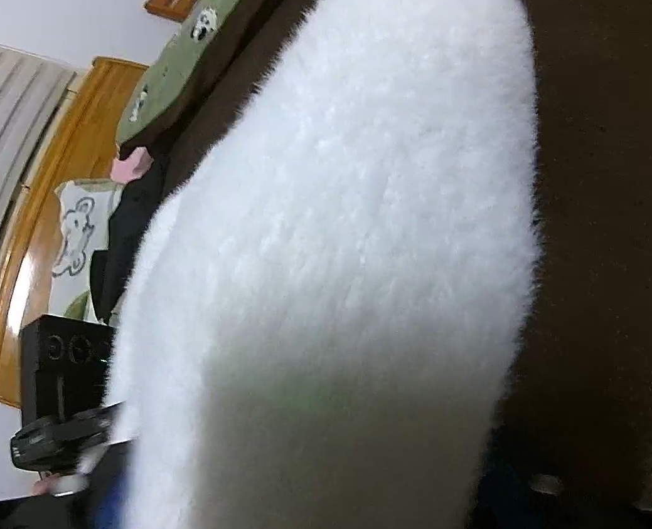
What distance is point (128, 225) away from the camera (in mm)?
754

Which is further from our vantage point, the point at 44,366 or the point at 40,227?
the point at 40,227

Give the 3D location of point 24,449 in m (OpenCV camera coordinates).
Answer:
(-0.152, 0.089, 0.133)

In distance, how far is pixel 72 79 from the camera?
1.283 meters

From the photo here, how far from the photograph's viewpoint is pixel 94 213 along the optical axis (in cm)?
110.4

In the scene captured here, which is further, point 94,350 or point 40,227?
point 40,227

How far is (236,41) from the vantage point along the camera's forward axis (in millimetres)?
688

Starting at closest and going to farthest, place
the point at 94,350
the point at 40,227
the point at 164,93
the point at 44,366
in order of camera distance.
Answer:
the point at 44,366, the point at 94,350, the point at 164,93, the point at 40,227

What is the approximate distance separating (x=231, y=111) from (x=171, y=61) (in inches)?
18.85

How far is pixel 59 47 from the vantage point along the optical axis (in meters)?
1.248

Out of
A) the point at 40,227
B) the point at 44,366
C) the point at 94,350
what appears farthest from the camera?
the point at 40,227

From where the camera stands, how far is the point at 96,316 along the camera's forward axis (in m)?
0.938

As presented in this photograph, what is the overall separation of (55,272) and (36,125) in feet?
2.208

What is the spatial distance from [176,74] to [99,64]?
33.10 inches

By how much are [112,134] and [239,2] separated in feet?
3.093

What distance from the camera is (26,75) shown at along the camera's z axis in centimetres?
114.0

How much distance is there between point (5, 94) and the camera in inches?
42.41

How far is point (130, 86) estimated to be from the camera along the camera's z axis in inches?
52.88

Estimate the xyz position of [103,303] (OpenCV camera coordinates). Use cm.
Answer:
(-56.9, 9.0, 87.2)

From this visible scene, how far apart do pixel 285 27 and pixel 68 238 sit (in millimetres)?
1014

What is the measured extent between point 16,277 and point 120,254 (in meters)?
0.646

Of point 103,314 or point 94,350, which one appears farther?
point 103,314

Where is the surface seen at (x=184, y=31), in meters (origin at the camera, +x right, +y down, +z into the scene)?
(-0.336, -0.587, 0.785)
